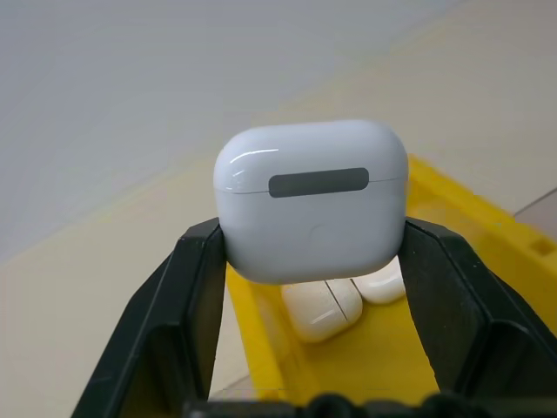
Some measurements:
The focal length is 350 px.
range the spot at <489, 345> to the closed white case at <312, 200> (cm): 4.6
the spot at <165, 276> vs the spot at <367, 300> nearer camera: spot at <165, 276>
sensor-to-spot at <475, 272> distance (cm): 6.7
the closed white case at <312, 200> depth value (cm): 8.4
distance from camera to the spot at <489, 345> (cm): 6.1
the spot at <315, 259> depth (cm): 9.0
